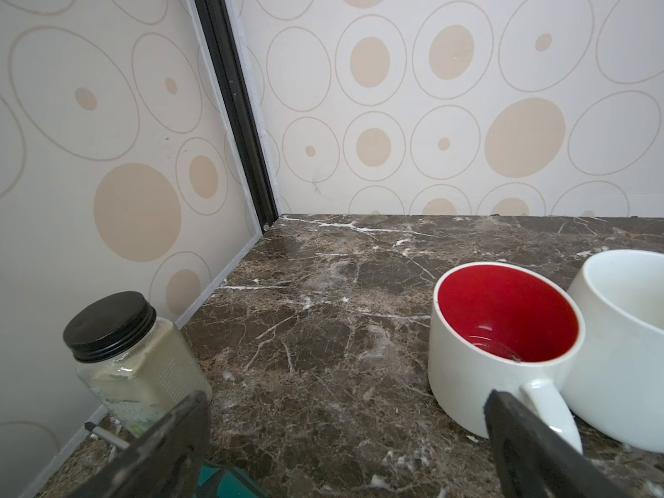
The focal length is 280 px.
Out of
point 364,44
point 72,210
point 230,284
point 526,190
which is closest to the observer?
point 72,210

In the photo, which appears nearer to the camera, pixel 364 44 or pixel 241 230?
pixel 364 44

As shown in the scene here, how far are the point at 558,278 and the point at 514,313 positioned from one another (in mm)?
138

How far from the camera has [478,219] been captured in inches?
16.18

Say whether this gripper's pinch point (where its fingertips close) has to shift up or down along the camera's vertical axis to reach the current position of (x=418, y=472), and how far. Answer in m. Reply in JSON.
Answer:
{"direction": "down", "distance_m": 0.083}

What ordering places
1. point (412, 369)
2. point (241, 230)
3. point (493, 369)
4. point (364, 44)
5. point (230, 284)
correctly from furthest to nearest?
point (241, 230), point (364, 44), point (230, 284), point (412, 369), point (493, 369)

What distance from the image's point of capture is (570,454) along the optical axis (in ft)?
0.200

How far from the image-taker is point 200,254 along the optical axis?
42.4 cm

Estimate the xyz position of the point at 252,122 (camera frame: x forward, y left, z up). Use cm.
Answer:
(47.8, 13.2, 19.9)

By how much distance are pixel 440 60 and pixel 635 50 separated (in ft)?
0.753

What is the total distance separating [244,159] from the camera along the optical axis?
1.623 ft

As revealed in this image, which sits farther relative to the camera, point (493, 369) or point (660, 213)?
point (660, 213)

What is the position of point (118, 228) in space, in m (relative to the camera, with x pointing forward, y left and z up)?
(0.314, 0.227, 0.021)

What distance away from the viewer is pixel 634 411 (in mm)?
149

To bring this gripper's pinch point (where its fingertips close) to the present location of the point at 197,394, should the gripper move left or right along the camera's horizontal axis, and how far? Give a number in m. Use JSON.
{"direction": "left", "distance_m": 0.049}

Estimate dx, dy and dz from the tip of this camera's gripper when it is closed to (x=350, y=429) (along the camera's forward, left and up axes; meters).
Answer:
(0.109, -0.009, -0.072)

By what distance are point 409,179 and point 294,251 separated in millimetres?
225

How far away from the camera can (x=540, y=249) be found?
0.335 meters

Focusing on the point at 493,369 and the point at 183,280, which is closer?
the point at 493,369

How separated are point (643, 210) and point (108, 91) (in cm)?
70.9

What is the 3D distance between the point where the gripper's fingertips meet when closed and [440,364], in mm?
110

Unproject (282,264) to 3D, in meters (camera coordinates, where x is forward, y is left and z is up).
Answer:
(0.389, 0.066, -0.020)

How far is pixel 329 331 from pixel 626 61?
18.74 inches

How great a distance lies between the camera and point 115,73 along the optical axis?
30.7 centimetres

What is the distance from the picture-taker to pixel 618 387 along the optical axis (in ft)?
0.496

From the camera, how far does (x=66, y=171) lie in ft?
0.880

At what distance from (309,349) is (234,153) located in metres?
0.361
